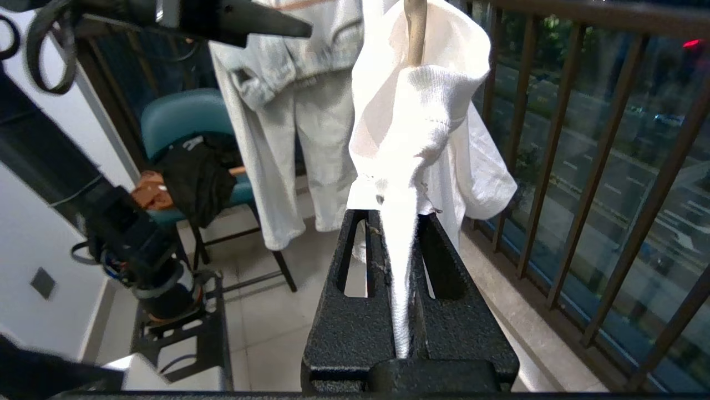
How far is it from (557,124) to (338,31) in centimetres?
60.9

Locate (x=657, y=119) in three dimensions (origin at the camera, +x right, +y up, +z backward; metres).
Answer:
(0.536, 0.142, -0.639)

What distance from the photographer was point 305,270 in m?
1.767

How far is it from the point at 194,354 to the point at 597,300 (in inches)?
37.22

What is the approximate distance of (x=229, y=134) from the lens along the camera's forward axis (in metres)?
1.473

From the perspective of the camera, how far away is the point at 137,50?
4.607ft

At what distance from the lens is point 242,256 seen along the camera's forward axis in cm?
188.0

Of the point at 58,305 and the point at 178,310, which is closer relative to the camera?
the point at 178,310

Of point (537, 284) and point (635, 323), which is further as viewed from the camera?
point (537, 284)

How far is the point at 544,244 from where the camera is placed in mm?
1059

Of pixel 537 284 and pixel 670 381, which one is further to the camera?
pixel 537 284

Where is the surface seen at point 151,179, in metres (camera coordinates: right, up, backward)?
(-0.711, 0.068, -1.250)

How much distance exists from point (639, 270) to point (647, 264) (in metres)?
0.028

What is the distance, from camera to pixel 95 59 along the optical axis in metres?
1.350

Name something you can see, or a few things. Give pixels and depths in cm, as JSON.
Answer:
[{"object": "teal chair", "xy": [178, 117], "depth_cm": 142.3}]

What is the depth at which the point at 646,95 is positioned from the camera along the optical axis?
25.21 inches

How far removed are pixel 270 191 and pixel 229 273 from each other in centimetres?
79.2

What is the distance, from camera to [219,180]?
1.271m
